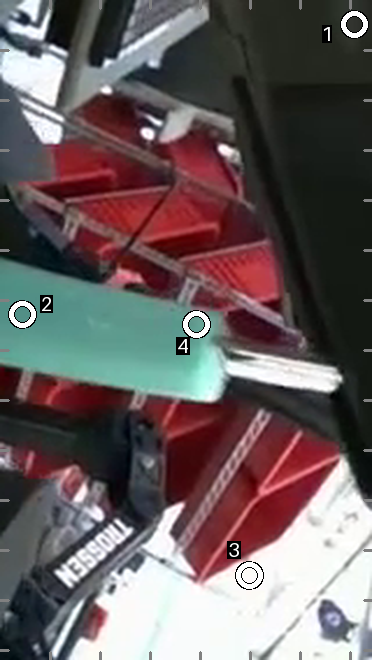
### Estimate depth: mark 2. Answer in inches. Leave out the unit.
3.2

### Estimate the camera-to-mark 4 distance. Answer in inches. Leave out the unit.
3.1

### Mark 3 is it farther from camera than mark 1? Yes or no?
yes

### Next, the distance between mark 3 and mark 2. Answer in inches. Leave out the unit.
192.9

